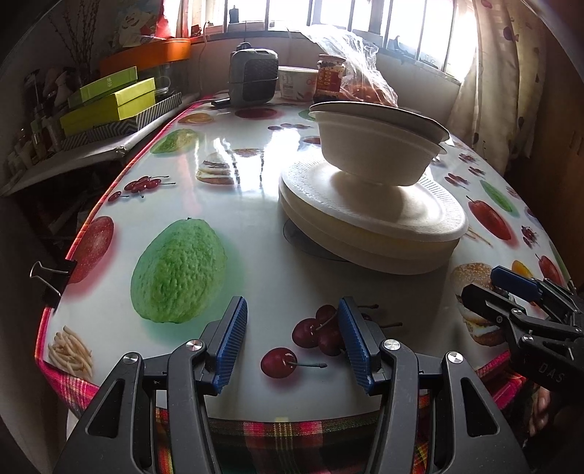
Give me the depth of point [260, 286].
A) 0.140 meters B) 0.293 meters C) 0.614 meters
A

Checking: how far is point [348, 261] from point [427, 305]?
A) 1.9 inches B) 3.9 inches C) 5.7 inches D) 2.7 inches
D

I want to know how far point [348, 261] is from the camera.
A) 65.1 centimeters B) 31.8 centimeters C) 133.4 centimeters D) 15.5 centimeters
D

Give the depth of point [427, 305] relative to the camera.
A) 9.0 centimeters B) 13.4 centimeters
B

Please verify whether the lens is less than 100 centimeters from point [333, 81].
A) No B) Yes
B

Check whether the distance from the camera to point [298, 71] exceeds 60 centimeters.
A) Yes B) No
B

